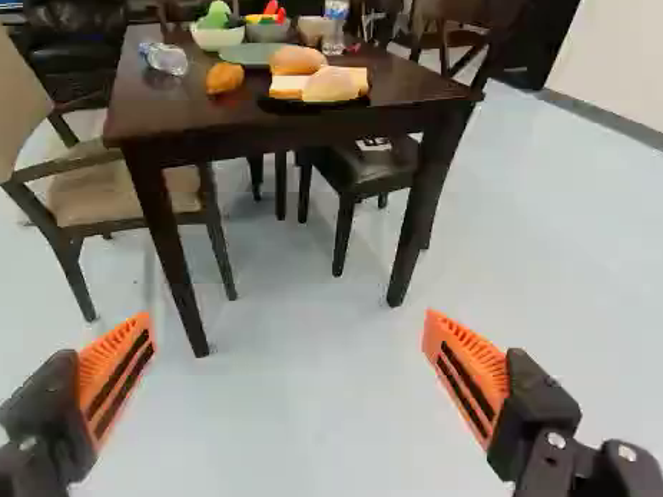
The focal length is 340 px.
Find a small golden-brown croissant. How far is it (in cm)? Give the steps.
Position in the image: (224, 78)
Opposite edges: (206, 78), (244, 78)
Apparent span = 244 - 206 = 38 px
True span ≈ 8.7 cm
Distance from the camera = focal length * true span / apparent span = 340 * 8.7 / 38 = 77.8 cm
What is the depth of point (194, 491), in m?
0.791
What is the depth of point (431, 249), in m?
1.434
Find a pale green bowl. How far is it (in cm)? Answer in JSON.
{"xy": [218, 39], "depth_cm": 98.8}
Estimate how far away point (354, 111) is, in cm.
66.9
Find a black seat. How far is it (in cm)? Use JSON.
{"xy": [368, 165], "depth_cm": 109.8}
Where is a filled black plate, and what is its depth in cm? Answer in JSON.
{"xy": [311, 108], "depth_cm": 67.2}
